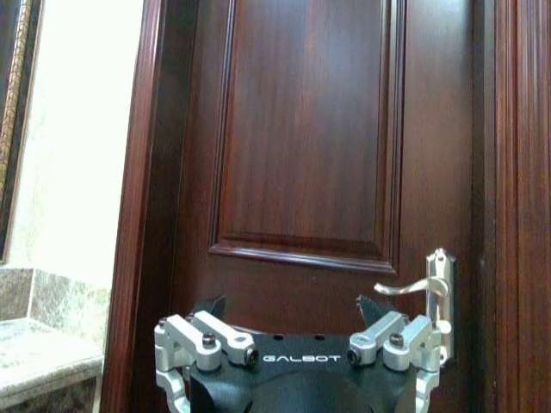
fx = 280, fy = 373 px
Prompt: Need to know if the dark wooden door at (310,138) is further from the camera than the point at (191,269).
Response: No.

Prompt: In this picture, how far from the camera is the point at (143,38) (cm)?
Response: 72.4 cm.

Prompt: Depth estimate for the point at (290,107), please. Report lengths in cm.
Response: 64.8 cm.

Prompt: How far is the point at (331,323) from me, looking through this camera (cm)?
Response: 55.0 cm.

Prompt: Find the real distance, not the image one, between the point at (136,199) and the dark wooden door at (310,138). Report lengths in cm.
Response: 43.0 cm.

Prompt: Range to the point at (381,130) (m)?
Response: 0.551 m.

